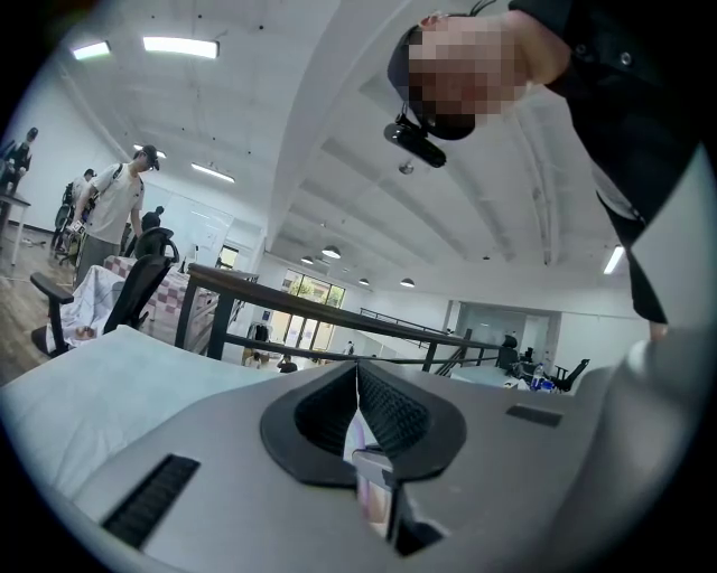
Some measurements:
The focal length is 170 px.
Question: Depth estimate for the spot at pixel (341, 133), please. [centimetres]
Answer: ~235.0 cm

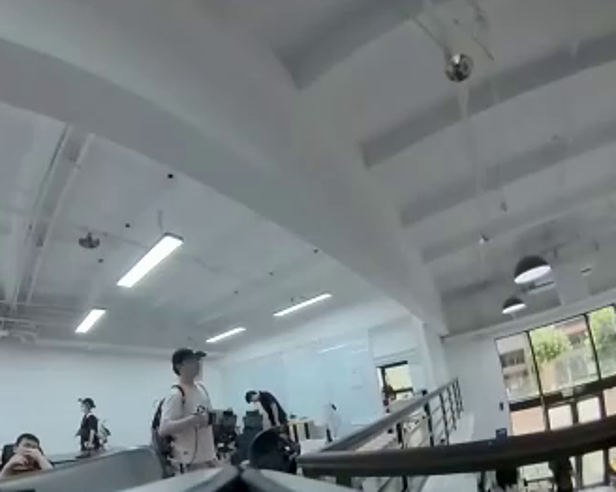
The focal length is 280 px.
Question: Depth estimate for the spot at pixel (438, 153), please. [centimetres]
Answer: ~363.5 cm

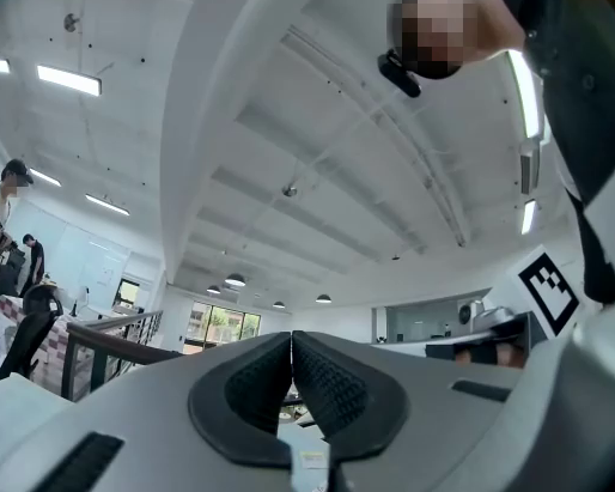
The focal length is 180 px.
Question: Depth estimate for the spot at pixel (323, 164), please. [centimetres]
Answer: ~276.3 cm

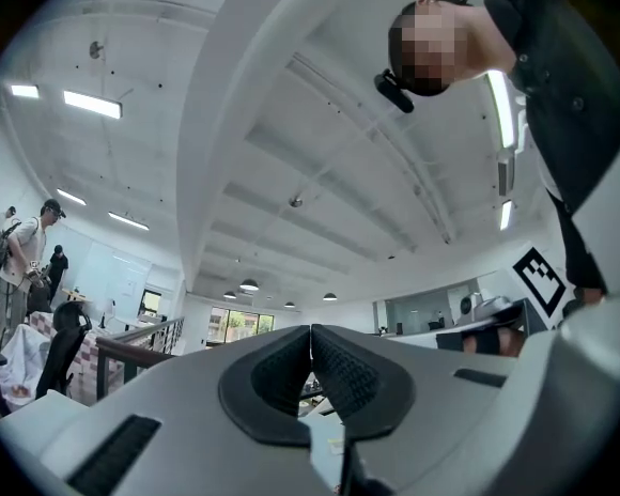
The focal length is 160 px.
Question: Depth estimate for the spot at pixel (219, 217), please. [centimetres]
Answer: ~392.8 cm

